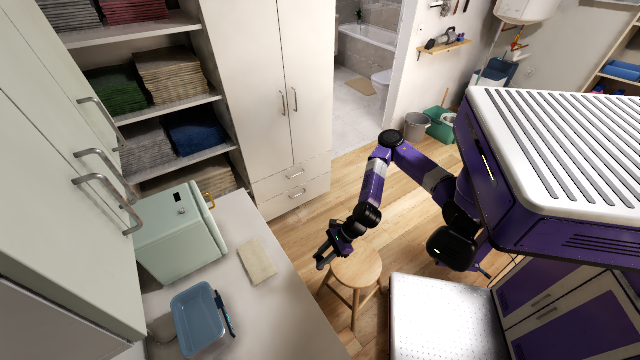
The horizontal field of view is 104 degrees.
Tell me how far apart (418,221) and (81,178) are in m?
2.155

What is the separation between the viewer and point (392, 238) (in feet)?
6.643

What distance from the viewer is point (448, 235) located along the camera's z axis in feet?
1.720

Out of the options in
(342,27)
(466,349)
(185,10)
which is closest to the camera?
(185,10)

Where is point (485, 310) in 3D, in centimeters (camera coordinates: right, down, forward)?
(95.5, 75.3, 145.3)

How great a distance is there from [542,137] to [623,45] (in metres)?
2.879

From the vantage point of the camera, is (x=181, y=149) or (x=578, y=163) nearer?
(x=578, y=163)

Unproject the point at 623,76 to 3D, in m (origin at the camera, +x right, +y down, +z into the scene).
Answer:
(2.541, -0.866, 2.108)

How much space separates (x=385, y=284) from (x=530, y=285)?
81.5 centimetres

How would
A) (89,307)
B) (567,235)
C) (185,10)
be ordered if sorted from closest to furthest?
(89,307)
(567,235)
(185,10)

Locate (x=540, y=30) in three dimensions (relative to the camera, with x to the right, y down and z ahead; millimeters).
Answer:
(2330, -1580, 2661)

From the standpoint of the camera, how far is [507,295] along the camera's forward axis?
4.422 feet

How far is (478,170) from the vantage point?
610 millimetres

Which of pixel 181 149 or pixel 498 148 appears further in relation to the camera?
pixel 181 149

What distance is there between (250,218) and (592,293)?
135.4 cm

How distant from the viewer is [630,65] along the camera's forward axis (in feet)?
7.144

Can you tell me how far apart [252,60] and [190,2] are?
0.324 metres

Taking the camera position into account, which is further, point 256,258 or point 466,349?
point 466,349

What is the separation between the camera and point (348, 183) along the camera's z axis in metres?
2.477

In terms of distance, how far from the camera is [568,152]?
1.704 ft

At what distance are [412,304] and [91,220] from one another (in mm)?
1563

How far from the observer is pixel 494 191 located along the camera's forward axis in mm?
528

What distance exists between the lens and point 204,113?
60.69 inches
